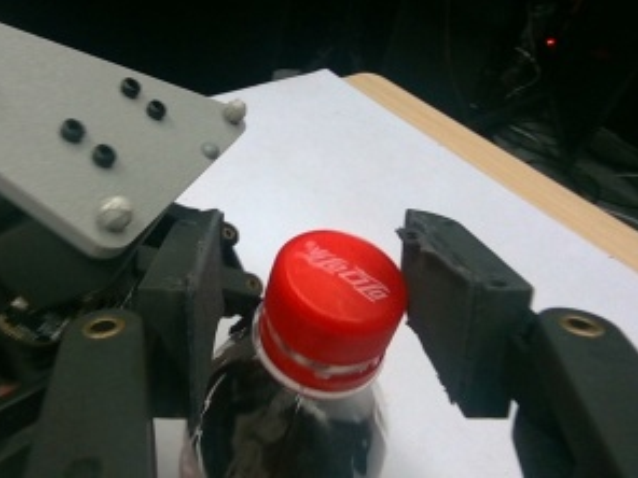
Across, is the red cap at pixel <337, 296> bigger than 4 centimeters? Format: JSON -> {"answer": false}
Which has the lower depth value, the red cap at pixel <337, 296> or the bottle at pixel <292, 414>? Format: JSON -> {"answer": "red cap"}
